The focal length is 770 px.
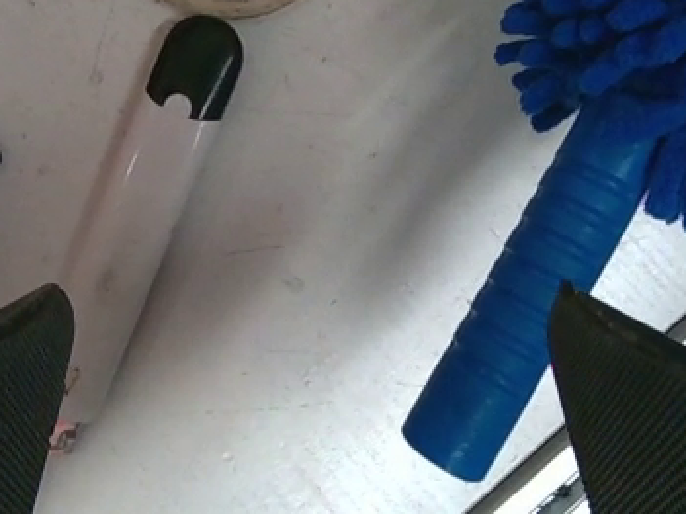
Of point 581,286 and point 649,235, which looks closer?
point 581,286

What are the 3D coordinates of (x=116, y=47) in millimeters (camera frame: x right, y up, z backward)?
(-80, 74, -266)

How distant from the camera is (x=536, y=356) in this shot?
0.614 ft

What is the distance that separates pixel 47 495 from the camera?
0.281 meters

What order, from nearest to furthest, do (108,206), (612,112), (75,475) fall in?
1. (612,112)
2. (108,206)
3. (75,475)

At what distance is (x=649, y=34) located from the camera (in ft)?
0.569

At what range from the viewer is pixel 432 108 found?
26.7 centimetres

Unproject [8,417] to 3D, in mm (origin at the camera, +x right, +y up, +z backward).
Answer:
(-52, -25, -120)

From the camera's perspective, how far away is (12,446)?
12.2 centimetres

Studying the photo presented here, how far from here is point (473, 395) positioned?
0.617 feet

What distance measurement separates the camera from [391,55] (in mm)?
266

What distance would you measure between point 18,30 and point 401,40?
13.6 centimetres

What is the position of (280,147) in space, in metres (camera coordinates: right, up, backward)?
(-0.022, 0.039, -0.269)

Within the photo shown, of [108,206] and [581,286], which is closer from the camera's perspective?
[581,286]

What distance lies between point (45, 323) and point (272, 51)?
0.516 ft

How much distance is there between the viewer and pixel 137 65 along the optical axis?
26.6 cm

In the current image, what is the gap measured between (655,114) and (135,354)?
0.621 feet

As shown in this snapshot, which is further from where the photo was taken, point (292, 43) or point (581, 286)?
point (292, 43)

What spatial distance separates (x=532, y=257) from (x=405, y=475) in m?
0.123

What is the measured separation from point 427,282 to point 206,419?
0.305 ft

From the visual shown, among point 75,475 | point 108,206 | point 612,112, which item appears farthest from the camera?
point 75,475

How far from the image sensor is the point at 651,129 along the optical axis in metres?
0.178

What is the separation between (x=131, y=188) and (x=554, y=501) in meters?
0.186
